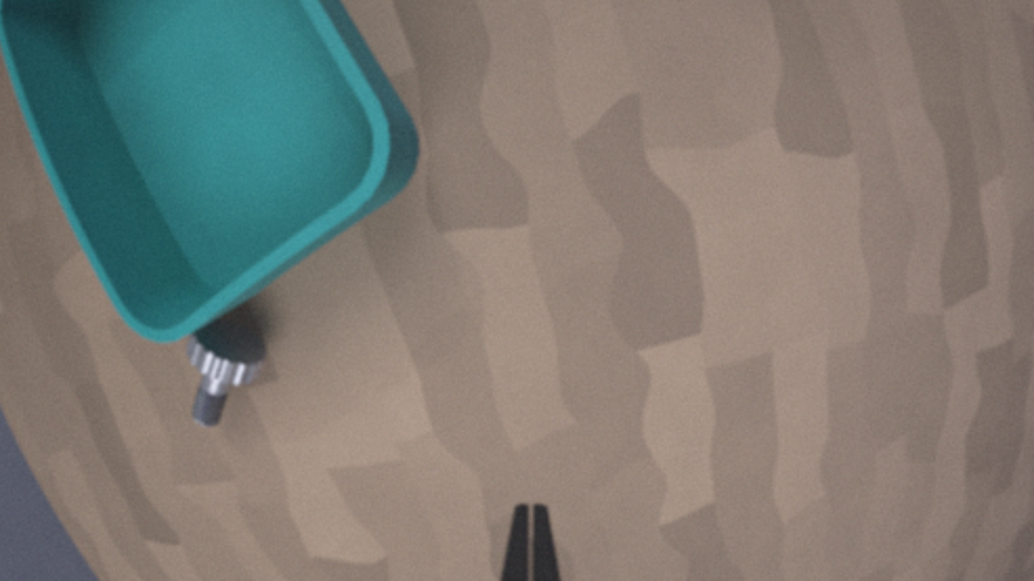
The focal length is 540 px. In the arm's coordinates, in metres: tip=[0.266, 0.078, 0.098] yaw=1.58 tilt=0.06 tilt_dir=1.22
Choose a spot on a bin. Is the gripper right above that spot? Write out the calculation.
Bin: pixel (198, 108)
Where the gripper would land: (519, 364)
Error right in the picture ~ -0.152 m
Error up in the picture ~ 0.125 m
Picture right, in the arm's axes = (cos(yaw), sin(yaw)) = (cos(1.58), sin(1.58)) = (-0.009, 1.000)
Picture up, in the arm's axes = (-sin(yaw), cos(yaw)) = (-1.000, -0.009)
Move = error right * picture right + error up * picture up = -0.152 * (-0.009, 1.000) + 0.125 * (-1.000, -0.009) = (-0.124, -0.153) m
Target = tip + move = (0.266, 0.078) + (-0.124, -0.153) = (0.142, -0.075) m
Distance to move = sqrt((-0.124)**2 + (-0.153)**2) = 0.197 m
Lined up (within 0.02 m)? 0.197 >= 0.02, so no
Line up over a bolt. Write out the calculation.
Bolt: pixel (225, 361)
Where the gripper would land: (519, 364)
Error right in the picture ~ -0.129 m
Error up in the picture ~ 0.013 m
Picture right, in the arm's axes = (cos(yaw), sin(yaw)) = (cos(1.58), sin(1.58)) = (-0.009, 1.000)
Picture up, in the arm's axes = (-sin(yaw), cos(yaw)) = (-1.000, -0.009)
Move = error right * picture right + error up * picture up = -0.129 * (-0.009, 1.000) + 0.013 * (-1.000, -0.009) = (-0.012, -0.129) m
Target = tip + move = (0.266, 0.078) + (-0.012, -0.129) = (0.254, -0.051) m
Distance to move = sqrt((-0.012)**2 + (-0.129)**2) = 0.130 m
Lined up already (within 0.02 m)? 0.130 >= 0.02, so no
